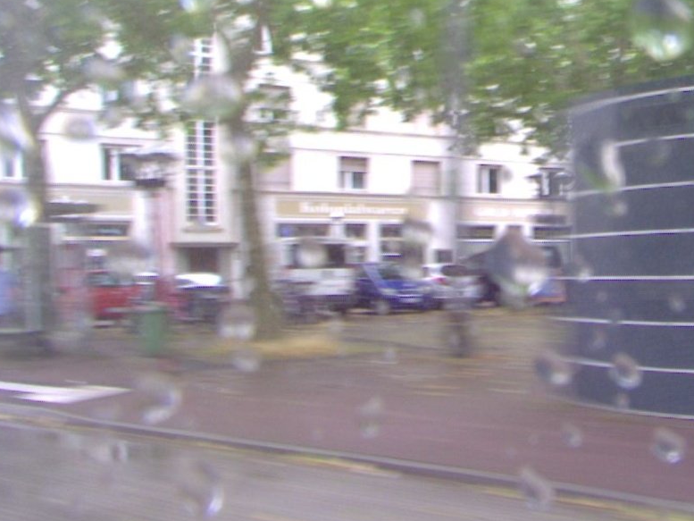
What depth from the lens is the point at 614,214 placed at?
7218mm

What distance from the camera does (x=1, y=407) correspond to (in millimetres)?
11356

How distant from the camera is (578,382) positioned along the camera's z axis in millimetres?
7744

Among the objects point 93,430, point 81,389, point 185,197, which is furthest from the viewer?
point 185,197

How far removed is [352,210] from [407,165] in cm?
373

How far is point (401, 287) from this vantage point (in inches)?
1037

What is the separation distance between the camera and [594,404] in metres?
7.51

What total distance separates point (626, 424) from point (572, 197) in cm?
205

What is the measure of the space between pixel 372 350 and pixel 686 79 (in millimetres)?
9155

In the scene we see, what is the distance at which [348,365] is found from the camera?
12746 millimetres

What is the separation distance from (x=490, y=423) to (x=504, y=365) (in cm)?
404

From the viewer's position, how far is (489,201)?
46703 mm

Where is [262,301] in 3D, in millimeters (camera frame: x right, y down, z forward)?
(-1345, 676, 15459)

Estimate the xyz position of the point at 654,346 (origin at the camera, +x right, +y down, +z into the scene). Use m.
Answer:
(2.50, 0.68, 6.88)

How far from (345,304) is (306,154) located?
19093 mm

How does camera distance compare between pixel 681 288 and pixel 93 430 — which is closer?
pixel 681 288

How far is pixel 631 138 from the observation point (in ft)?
23.2

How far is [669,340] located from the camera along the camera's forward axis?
677 centimetres

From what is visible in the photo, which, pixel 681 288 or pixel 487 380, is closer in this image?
pixel 681 288

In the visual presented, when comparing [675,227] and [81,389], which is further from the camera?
[81,389]

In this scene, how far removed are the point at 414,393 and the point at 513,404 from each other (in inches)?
58.5

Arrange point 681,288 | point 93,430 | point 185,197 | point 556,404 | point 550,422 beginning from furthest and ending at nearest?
1. point 185,197
2. point 93,430
3. point 556,404
4. point 550,422
5. point 681,288

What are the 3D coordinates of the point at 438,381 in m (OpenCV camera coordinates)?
(1.11, 1.40, 10.65)
